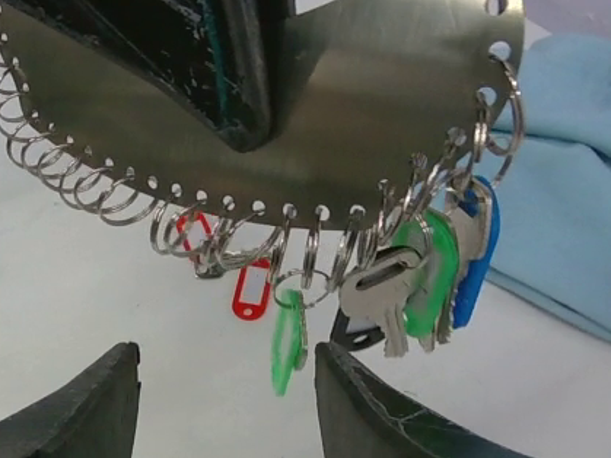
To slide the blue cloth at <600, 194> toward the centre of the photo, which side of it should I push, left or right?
Right
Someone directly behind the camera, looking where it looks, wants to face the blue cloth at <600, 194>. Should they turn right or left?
Right
